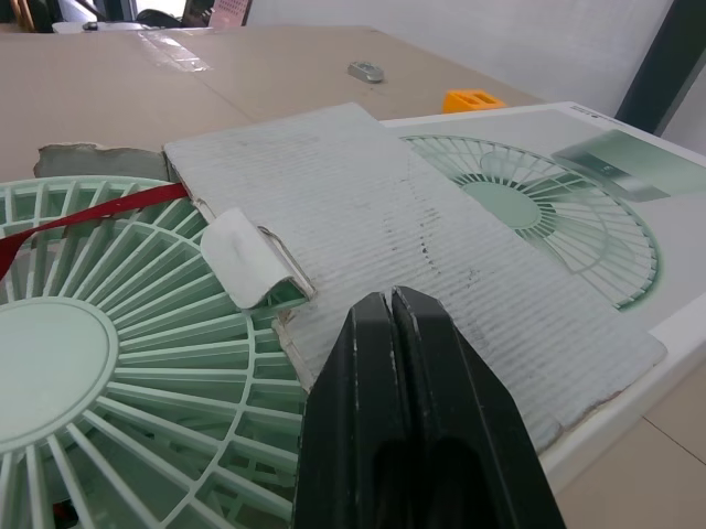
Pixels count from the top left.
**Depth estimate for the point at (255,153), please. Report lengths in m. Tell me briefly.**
The camera is separated from the point at (255,153) by 0.156m.

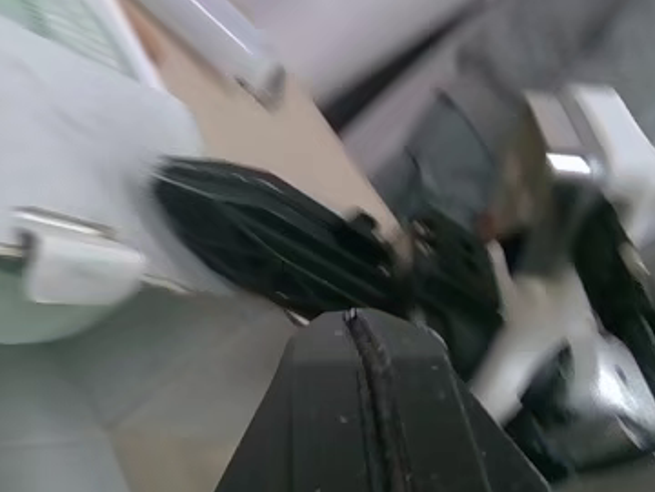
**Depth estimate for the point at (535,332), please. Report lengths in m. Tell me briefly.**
The camera is separated from the point at (535,332) by 0.210m.

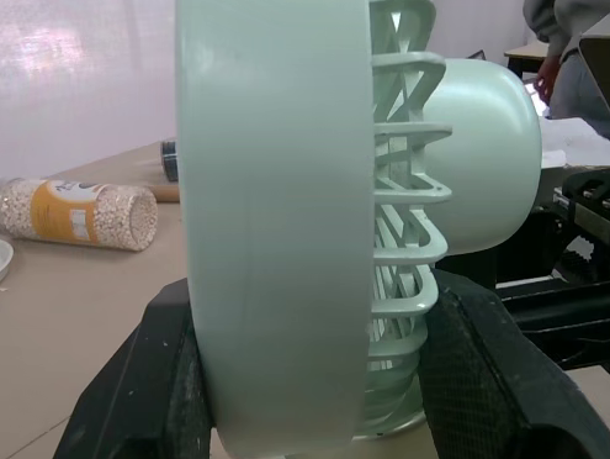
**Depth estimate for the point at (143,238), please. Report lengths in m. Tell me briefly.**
The camera is separated from the point at (143,238) by 0.430m.

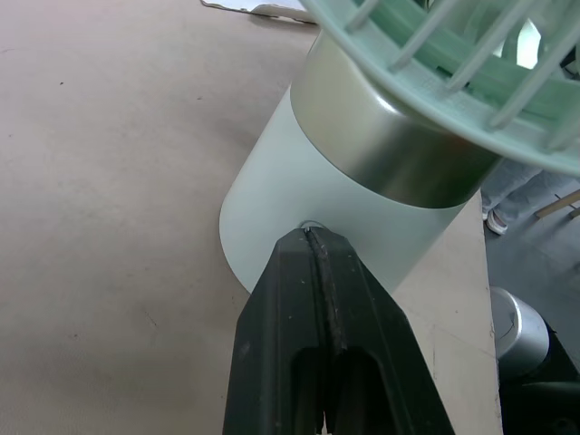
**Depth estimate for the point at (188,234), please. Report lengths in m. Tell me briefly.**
The camera is separated from the point at (188,234) by 0.134m.

